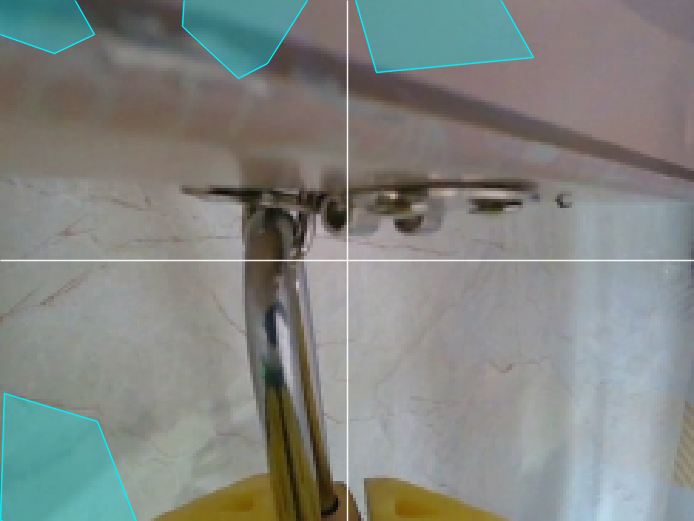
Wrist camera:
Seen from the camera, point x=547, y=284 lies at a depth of eleven inches.
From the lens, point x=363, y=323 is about seven inches away.
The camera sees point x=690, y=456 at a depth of twenty-five inches.
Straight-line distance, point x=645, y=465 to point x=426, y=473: fifteen inches.
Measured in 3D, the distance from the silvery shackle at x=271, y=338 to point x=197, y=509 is one inch.
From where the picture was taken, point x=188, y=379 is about five inches away.
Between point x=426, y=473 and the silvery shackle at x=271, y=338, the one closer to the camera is the silvery shackle at x=271, y=338.
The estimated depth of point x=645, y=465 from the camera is twenty inches.
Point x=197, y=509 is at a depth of three inches.
